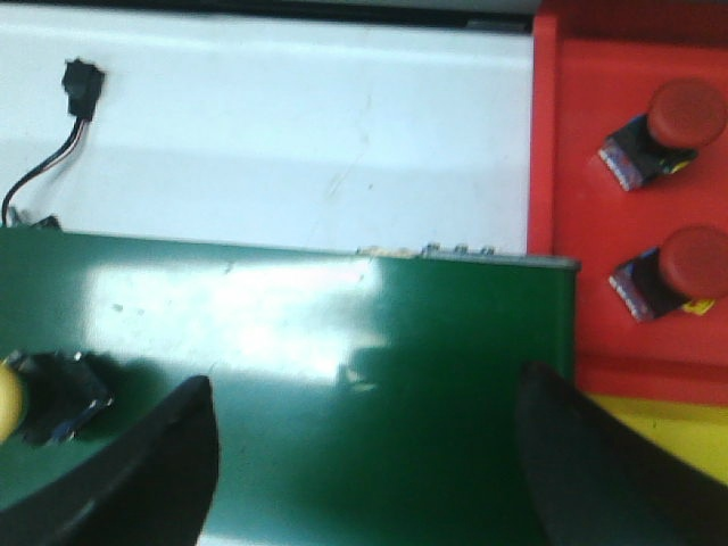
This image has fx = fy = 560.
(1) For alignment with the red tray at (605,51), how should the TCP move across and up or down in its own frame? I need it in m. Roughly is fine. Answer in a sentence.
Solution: The in-plane displacement from the gripper axis to the red tray at (605,51) amounts to 0.16 m right and 0.07 m up.
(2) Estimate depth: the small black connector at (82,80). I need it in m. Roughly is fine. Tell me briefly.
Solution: 0.37 m, roughly.
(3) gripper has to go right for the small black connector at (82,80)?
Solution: no
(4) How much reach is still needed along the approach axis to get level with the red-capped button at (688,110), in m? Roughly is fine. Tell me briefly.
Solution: Approximately 0.20 m.
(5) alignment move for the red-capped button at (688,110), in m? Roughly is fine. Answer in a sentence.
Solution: I'd say 0.16 m right and 0.04 m up.
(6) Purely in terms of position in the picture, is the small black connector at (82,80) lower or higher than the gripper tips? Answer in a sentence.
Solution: In the picture, the small black connector at (82,80) appears higher than the gripper tips.
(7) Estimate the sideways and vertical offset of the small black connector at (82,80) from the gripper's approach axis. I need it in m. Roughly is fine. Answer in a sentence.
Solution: Move the gripper 0.19 m left and 0.05 m up.
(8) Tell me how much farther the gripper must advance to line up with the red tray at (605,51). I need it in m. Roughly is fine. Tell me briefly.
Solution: About 0.30 m along the axis.
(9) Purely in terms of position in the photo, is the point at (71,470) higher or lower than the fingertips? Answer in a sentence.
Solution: The point at (71,470) is lower in the photo.
